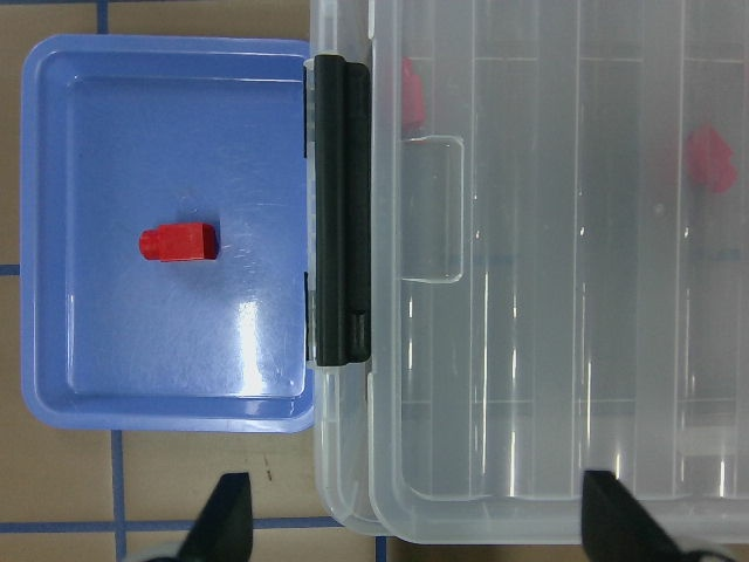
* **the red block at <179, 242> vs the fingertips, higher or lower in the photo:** higher
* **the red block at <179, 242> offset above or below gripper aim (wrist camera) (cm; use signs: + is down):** -6.0
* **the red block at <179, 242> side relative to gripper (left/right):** left
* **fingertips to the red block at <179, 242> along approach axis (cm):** 30.4
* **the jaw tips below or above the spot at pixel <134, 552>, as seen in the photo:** above
